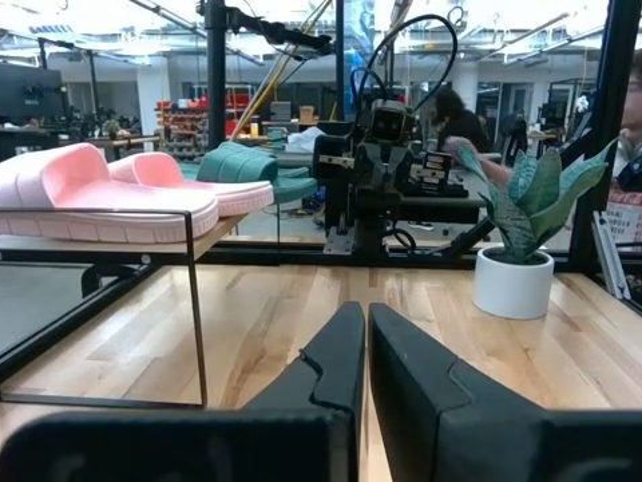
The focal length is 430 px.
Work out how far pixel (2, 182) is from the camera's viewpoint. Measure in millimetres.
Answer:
349 mm.
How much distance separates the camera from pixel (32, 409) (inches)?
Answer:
13.9 in.
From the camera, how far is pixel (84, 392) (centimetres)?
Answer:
36.8 cm.
